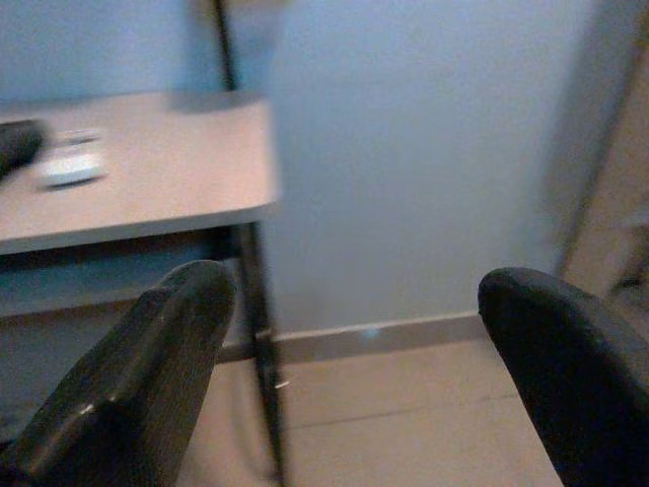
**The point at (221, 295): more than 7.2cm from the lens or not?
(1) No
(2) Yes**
(2)

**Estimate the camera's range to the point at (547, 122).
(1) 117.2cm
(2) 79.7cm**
(2)

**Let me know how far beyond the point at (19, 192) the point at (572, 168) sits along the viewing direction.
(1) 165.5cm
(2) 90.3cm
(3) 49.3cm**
(3)

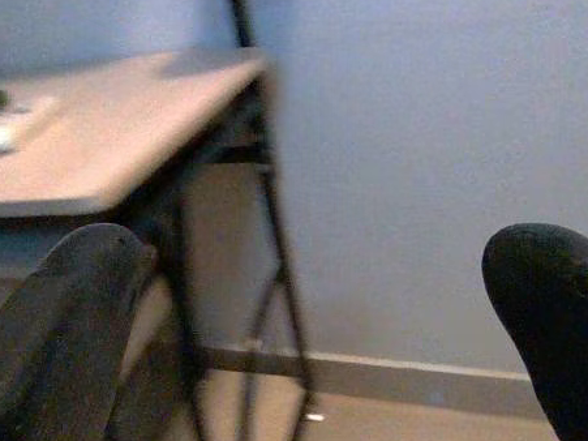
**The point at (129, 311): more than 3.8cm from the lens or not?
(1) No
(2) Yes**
(2)

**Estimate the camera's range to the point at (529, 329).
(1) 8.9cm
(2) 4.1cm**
(1)

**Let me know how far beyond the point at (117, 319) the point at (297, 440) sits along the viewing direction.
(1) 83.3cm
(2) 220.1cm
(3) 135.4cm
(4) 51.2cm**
(1)

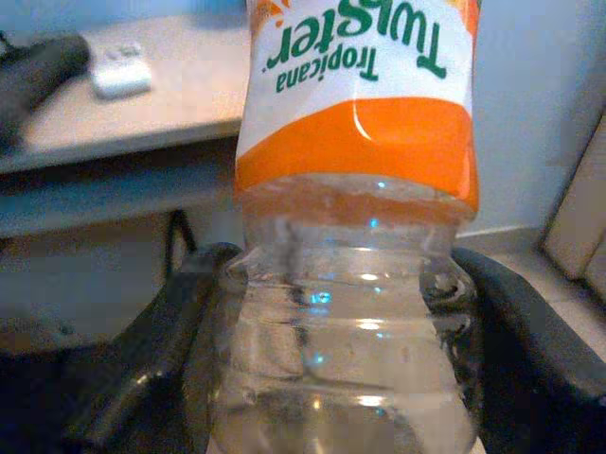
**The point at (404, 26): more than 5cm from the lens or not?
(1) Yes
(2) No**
(1)

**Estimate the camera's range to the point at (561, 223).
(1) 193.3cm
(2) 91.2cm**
(2)

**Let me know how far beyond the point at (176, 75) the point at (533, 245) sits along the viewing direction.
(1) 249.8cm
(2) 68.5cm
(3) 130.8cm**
(2)

